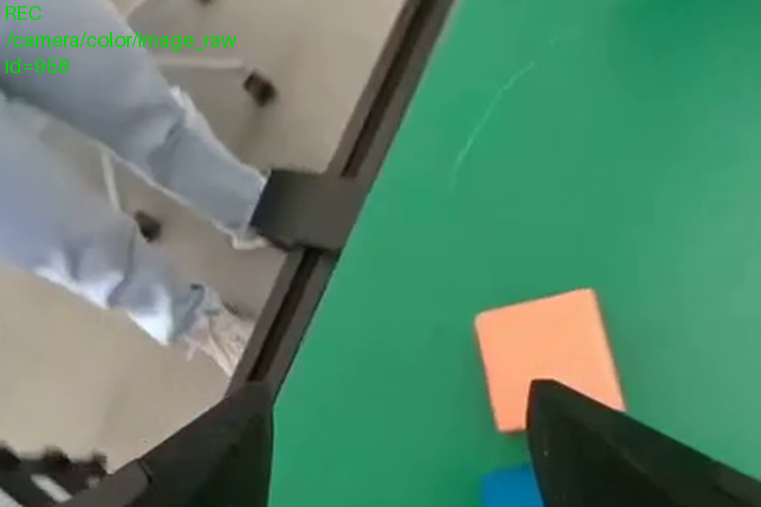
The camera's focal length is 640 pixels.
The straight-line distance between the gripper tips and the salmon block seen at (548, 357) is 6.6 centimetres.
